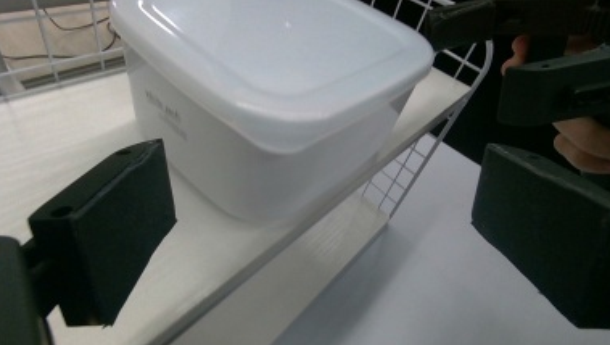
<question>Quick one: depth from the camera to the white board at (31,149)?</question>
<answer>6.1 in</answer>
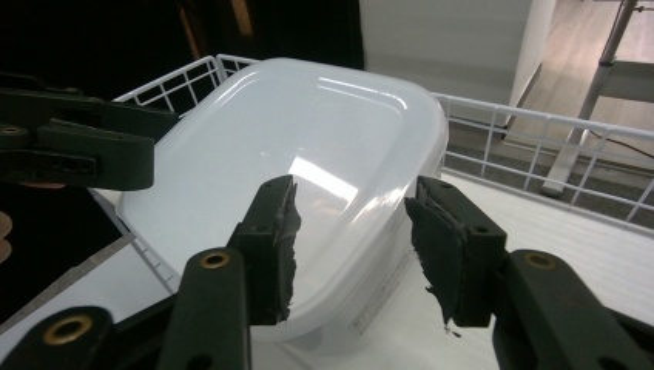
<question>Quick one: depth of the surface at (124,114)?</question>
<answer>7.6 in</answer>
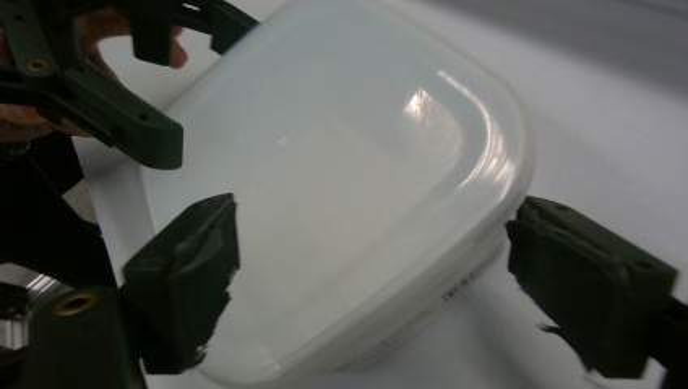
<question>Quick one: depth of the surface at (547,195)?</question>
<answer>5.9 in</answer>
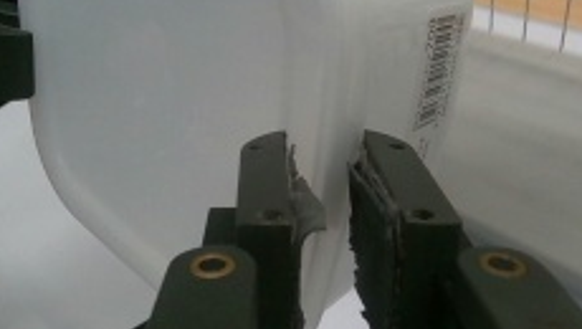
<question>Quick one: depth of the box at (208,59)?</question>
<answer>5.4 in</answer>
